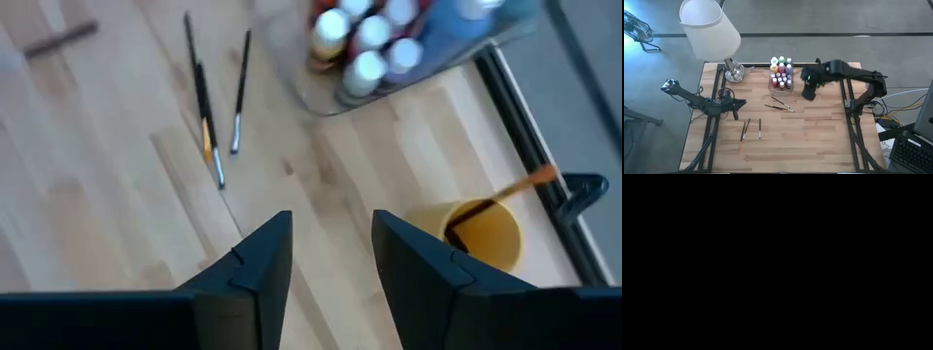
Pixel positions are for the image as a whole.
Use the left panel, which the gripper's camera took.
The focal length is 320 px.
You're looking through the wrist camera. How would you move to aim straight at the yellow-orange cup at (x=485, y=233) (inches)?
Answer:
6.8 in to the right, 4.7 in down
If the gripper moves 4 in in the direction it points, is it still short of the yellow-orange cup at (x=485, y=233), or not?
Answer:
yes
